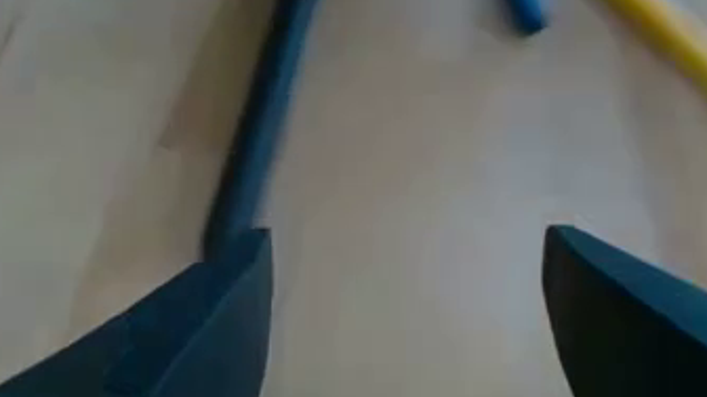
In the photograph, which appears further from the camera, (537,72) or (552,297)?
(537,72)

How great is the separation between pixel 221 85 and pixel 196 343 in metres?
0.112

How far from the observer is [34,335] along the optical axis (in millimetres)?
139

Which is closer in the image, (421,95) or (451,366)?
(451,366)

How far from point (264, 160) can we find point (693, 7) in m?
0.122

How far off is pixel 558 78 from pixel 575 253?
8.5cm

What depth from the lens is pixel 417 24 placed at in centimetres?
18.0

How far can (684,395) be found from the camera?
0.233 feet

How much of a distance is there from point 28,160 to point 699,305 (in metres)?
0.145

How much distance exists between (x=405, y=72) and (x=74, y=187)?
0.275 ft

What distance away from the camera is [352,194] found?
6.04 inches

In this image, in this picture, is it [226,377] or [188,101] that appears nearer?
[226,377]

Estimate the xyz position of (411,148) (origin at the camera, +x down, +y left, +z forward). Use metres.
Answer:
(-0.012, -0.014, 0.159)

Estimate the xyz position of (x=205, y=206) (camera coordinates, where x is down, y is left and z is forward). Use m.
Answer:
(0.002, 0.033, 0.153)

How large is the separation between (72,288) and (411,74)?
9.3cm

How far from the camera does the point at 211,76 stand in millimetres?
173

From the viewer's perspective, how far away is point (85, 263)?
5.79 inches

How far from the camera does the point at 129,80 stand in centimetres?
17.3

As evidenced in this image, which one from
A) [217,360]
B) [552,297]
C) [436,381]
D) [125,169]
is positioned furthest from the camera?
[125,169]

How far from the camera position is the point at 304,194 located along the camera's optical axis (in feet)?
0.505

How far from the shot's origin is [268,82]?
170 mm

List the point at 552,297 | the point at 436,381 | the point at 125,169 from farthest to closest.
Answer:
1. the point at 125,169
2. the point at 436,381
3. the point at 552,297

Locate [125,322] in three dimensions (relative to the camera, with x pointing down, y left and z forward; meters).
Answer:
(0.013, 0.024, 0.074)
